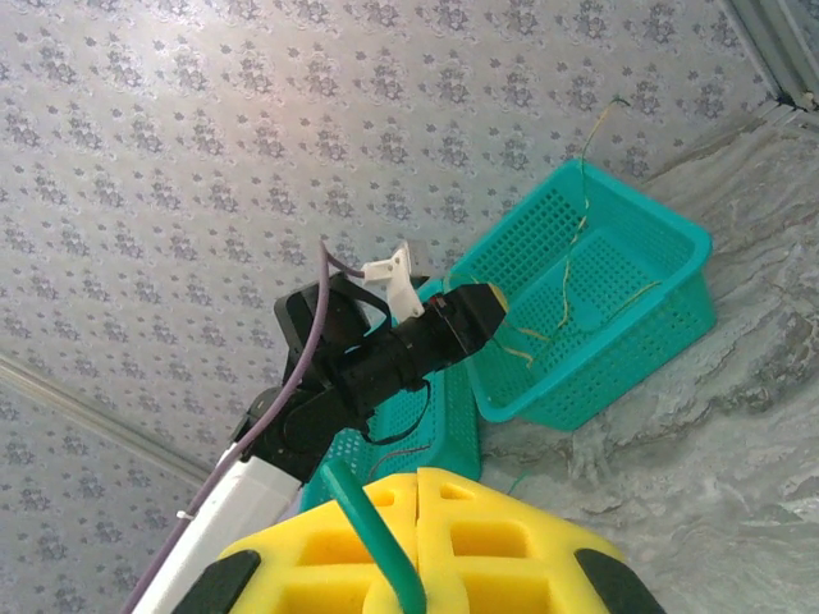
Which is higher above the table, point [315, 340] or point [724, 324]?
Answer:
Point [315, 340] is higher.
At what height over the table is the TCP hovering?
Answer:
I'd estimate 13.8 in.
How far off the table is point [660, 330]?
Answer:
Its height is 2.2 in.
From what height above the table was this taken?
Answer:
The camera is at 16.1 in.
